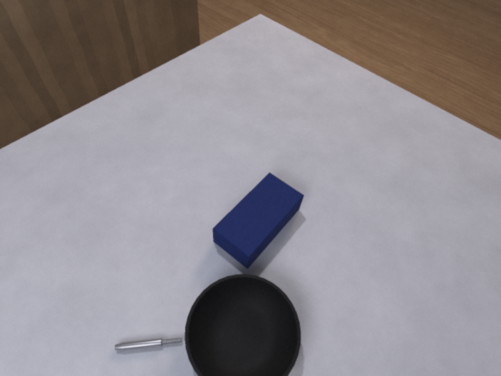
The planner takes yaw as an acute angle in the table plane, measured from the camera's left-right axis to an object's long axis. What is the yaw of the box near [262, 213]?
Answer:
Approximately 51°
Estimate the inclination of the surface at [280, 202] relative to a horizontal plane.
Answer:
Approximately 0°
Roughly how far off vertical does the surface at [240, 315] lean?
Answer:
Approximately 90°
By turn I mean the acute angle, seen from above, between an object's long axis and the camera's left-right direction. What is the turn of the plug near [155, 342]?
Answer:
Approximately 7°
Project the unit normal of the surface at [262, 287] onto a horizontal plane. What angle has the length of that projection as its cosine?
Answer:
Approximately 26°
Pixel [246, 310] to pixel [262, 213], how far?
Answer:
Approximately 99 millimeters
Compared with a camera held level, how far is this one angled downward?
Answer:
Approximately 55°
